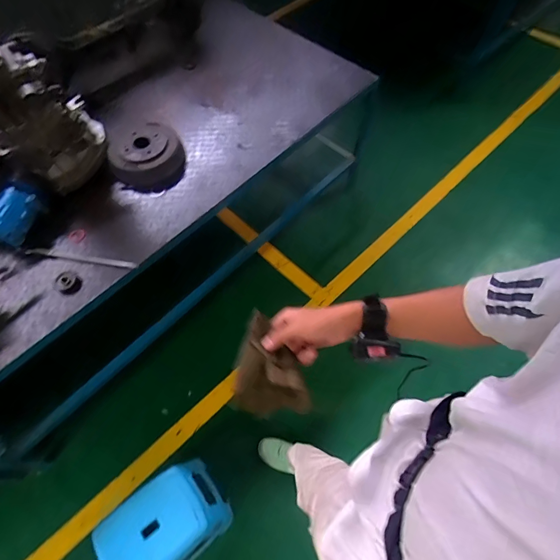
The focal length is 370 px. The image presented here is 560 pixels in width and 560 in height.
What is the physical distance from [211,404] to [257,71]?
132.3cm

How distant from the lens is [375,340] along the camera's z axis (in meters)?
0.537

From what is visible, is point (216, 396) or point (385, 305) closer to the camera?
point (385, 305)

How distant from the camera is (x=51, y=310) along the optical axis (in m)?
1.011

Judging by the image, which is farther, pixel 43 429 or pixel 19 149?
pixel 43 429

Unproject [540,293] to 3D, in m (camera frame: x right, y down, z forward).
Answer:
(0.264, 0.014, 0.371)

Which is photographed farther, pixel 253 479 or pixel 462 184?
pixel 462 184

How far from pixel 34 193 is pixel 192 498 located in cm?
103.3

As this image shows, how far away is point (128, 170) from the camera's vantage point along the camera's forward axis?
1.201 m

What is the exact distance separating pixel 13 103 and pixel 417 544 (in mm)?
1234

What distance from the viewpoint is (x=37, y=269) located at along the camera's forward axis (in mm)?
1061

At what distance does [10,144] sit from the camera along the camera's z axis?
992 mm

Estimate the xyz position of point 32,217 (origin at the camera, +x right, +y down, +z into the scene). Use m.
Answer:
(-0.736, -0.185, 1.085)

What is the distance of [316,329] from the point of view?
0.540 metres

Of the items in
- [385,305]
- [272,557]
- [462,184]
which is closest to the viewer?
[385,305]

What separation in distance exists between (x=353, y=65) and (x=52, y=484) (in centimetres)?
209.4

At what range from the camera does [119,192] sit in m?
1.207

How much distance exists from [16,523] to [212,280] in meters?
1.270

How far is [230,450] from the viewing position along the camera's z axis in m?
1.451

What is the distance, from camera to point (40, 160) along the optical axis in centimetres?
106.7

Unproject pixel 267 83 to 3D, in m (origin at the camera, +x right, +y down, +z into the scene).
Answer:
(-0.047, -0.751, 1.396)

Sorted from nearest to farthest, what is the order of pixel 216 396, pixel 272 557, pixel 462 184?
pixel 272 557 < pixel 216 396 < pixel 462 184

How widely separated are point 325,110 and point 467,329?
3.667 ft
